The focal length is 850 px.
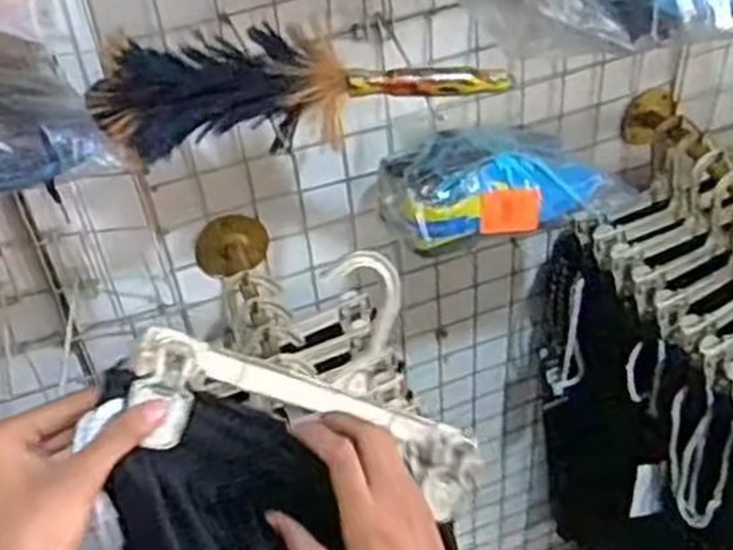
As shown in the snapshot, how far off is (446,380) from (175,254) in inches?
17.01

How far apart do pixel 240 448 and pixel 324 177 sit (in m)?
0.433

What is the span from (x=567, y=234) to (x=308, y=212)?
31.4cm

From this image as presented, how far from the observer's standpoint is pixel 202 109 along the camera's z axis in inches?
25.51

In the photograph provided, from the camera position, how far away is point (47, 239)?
779 millimetres

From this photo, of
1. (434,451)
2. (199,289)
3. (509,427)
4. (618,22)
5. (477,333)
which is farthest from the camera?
(509,427)

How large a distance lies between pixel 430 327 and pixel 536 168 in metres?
0.327

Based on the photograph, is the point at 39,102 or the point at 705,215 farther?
the point at 705,215

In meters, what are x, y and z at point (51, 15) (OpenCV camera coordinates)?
(-0.248, -0.204, 0.655)

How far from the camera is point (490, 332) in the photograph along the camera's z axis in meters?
1.106

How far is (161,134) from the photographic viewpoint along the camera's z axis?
650 mm

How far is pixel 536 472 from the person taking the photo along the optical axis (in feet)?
4.415

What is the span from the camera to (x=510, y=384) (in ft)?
3.874

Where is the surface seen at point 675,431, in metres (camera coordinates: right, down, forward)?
(0.327, 0.165, 0.912)

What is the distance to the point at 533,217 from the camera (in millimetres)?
774

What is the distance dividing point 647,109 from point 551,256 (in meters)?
0.206

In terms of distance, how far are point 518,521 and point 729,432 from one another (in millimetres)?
603

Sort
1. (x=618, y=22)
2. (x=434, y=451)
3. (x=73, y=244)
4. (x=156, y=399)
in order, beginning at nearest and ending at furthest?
1. (x=156, y=399)
2. (x=434, y=451)
3. (x=618, y=22)
4. (x=73, y=244)

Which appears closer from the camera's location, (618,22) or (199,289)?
(618,22)

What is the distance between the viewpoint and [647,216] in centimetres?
95.6

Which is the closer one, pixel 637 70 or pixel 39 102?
pixel 39 102

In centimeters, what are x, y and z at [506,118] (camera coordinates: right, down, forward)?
(14.8, -16.5, 89.7)

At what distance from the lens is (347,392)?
52.9 centimetres
